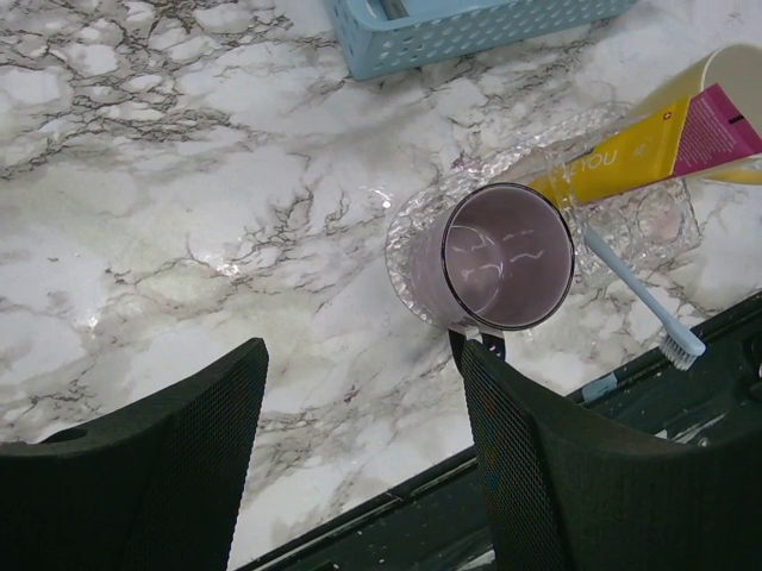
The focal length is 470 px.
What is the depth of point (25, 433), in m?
0.291
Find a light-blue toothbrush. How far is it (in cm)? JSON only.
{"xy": [681, 345], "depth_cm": 23.9}
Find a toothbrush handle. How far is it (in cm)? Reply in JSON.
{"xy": [593, 240], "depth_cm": 31.4}
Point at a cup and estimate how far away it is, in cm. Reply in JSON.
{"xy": [491, 267], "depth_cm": 36.0}
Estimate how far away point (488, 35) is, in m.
0.349
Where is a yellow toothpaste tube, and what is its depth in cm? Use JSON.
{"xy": [634, 159], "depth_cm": 25.5}
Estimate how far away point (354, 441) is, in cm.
33.9
